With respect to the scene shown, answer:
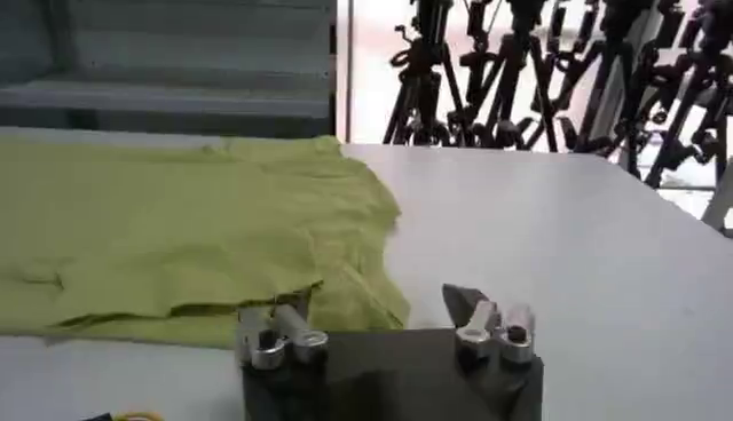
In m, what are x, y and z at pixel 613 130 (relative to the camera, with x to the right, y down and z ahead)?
(0.748, -0.259, 1.133)

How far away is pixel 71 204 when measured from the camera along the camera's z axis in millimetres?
329

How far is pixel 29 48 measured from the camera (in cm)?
108.0

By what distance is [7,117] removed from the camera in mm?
1017

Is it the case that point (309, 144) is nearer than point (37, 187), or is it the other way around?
point (37, 187)

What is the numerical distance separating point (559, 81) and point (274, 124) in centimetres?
101.1

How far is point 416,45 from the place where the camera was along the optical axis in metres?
1.040

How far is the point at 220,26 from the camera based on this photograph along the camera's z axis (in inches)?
46.47

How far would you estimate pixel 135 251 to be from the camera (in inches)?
10.72

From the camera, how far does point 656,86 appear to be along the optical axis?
101.9 centimetres

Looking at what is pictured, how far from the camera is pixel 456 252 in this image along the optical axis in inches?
11.98

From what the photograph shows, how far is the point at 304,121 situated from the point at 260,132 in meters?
0.160

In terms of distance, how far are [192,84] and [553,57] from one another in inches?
43.21

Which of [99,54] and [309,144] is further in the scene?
[99,54]

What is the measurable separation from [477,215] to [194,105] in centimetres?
86.3

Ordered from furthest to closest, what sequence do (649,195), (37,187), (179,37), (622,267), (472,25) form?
(179,37), (472,25), (649,195), (37,187), (622,267)

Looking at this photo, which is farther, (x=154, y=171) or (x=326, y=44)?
(x=326, y=44)

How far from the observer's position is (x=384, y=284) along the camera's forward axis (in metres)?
0.252

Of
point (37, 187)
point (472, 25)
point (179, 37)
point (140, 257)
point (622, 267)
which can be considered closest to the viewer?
point (140, 257)

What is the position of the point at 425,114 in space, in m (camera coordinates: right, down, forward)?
(0.149, -0.267, 0.994)

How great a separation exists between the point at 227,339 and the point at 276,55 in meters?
1.196

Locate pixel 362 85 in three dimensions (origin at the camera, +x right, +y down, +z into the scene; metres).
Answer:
(-0.024, -0.451, 1.294)

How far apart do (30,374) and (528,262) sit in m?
0.322
